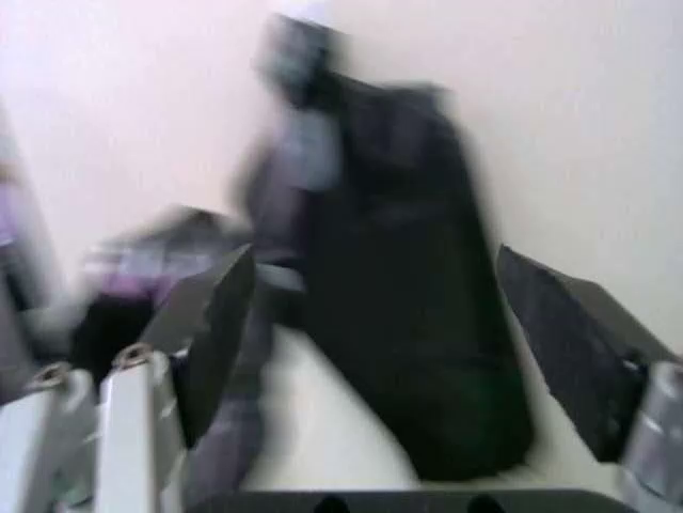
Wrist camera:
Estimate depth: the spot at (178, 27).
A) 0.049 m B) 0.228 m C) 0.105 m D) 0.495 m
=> D) 0.495 m
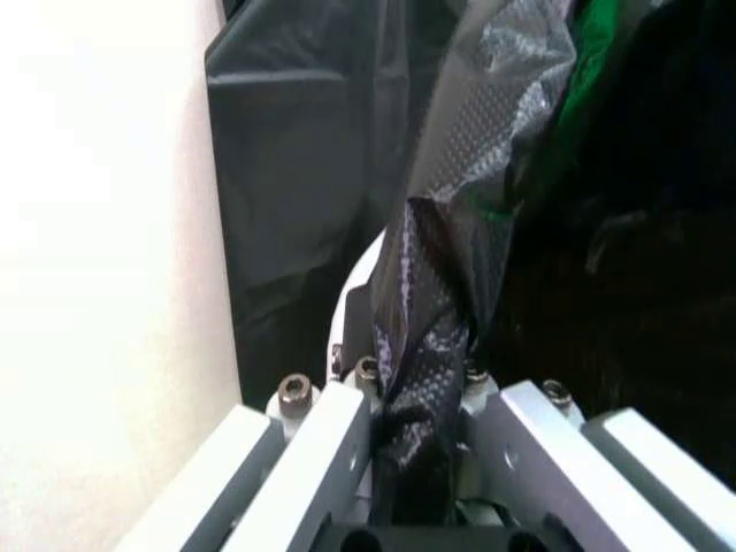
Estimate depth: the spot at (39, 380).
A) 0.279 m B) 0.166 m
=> A) 0.279 m
